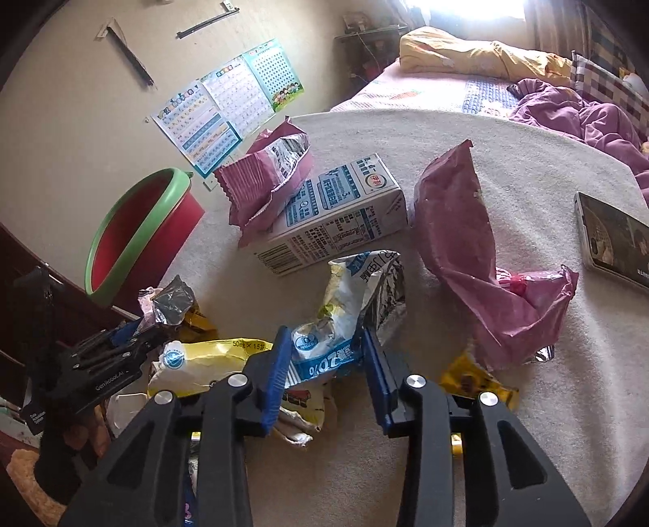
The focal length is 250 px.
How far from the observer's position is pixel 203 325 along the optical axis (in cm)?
17.8

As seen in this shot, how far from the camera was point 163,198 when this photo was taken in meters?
0.234

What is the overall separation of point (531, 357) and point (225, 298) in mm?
217

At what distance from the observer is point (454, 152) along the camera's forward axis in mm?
115

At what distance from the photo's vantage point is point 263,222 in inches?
6.24

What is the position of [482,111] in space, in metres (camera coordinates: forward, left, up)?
(0.698, -0.637, 0.655)

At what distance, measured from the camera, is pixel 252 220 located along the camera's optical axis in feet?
0.501

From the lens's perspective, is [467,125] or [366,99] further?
[366,99]

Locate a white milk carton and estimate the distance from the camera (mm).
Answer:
(337,219), 152 mm

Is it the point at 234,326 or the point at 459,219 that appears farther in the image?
the point at 234,326

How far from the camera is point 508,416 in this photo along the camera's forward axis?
0.051 meters

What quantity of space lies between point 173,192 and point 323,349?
26.0cm

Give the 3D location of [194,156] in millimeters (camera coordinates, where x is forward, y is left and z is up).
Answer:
(1246, 798, 714)

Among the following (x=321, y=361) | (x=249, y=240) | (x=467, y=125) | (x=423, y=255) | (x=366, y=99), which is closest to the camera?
(x=321, y=361)

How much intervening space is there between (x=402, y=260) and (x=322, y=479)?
14.6cm

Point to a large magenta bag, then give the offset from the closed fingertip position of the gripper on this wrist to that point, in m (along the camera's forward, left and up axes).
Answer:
(467, 243), offset (-0.017, -0.071, 0.052)

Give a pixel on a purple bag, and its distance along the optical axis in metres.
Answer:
[268, 178], 0.149 metres

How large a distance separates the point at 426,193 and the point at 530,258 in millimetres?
84

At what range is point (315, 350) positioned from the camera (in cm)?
11.3

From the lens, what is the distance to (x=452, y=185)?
0.389 ft

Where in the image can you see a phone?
(613, 243)

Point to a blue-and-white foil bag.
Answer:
[349,308]
